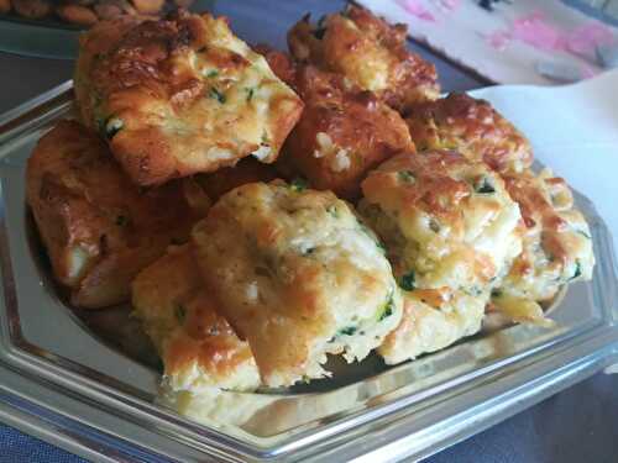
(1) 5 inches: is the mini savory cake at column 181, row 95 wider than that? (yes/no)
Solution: No.
